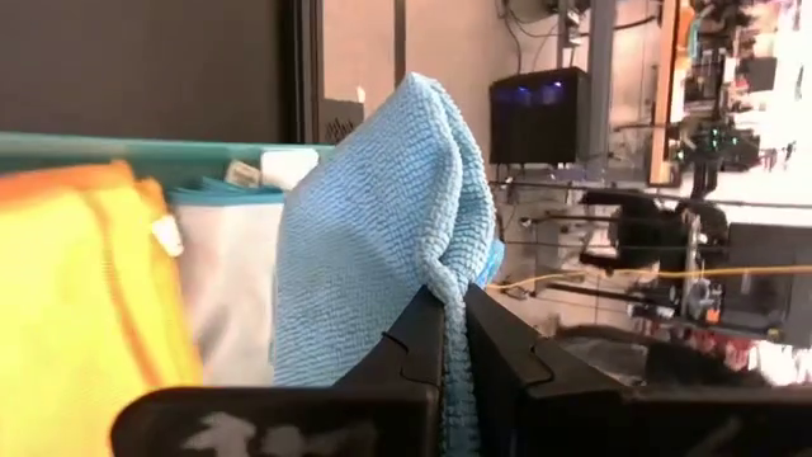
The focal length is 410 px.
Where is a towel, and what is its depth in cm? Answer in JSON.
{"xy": [387, 226], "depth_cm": 11.5}
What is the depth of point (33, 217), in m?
0.169
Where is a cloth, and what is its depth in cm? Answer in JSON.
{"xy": [226, 213], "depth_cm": 23.7}
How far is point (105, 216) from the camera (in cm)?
19.7
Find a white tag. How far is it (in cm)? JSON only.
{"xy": [165, 226], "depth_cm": 21.8}
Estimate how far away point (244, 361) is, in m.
0.254
